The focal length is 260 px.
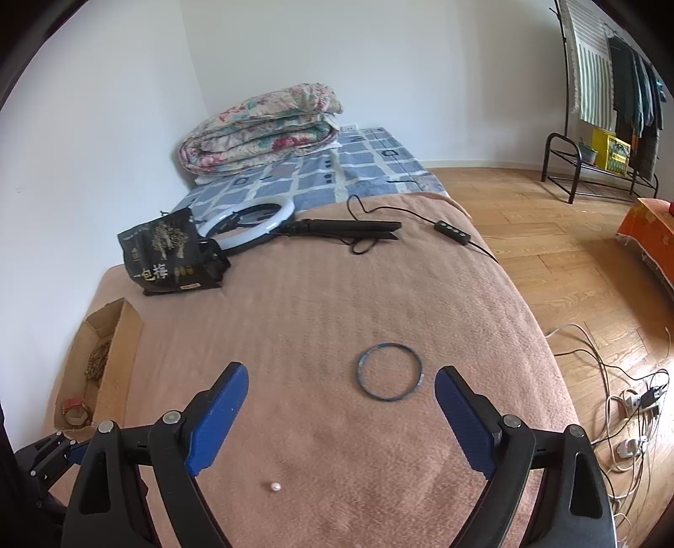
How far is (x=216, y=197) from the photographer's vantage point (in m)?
0.822

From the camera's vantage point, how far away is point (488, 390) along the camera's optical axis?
0.736 ft

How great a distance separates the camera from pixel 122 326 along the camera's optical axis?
0.317 meters

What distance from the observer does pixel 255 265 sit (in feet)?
1.465

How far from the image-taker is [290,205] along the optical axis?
1.797ft

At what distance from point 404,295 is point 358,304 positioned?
0.062 meters

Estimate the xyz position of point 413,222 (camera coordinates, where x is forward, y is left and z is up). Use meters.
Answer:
(0.455, -0.139, 0.130)

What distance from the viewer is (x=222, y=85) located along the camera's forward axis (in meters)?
1.036

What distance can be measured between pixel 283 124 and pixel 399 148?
48.4 centimetres

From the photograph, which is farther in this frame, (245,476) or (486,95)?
(486,95)

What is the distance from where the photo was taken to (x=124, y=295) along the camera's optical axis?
479 millimetres

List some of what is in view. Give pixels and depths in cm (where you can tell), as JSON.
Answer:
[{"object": "small pearl", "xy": [274, 486], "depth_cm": 19.1}, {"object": "bangle", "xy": [389, 372]}]

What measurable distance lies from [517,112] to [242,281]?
1.932 m

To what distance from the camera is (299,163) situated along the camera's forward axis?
35.93 inches

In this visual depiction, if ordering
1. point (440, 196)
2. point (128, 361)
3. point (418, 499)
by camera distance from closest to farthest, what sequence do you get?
point (418, 499) < point (128, 361) < point (440, 196)

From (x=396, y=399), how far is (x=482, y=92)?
70.69 inches

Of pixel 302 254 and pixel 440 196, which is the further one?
pixel 440 196

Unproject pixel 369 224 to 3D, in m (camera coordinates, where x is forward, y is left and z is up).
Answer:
(0.430, -0.052, 0.117)
